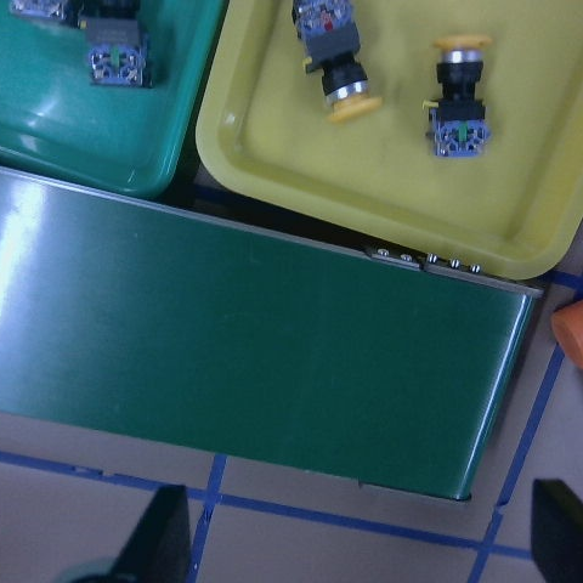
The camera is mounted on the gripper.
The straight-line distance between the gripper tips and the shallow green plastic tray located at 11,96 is 14.0 inches.
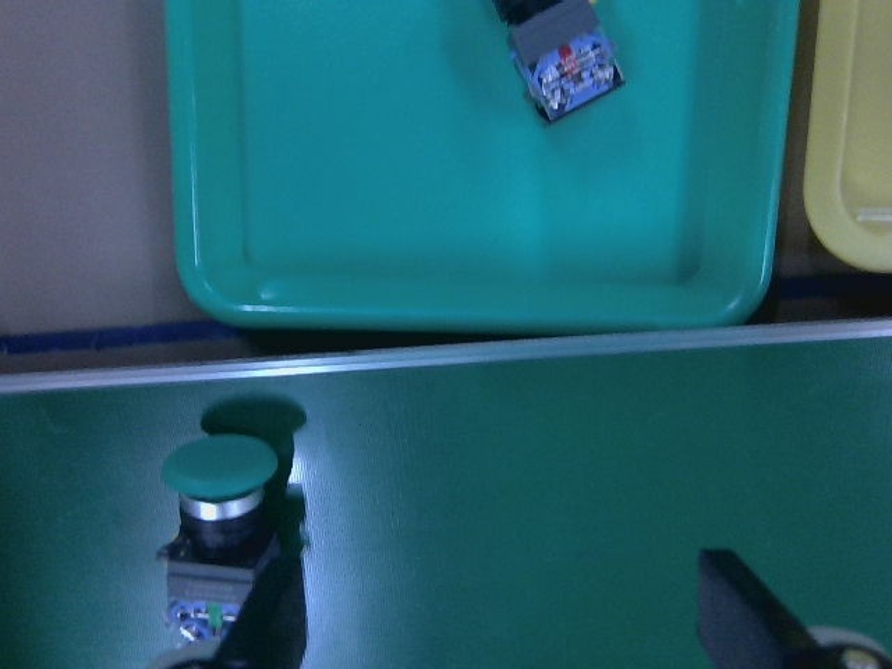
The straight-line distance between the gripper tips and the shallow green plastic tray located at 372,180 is 7.2 inches.
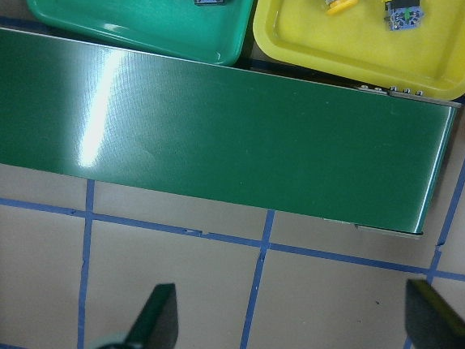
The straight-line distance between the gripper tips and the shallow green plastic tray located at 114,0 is 16.4 inches.
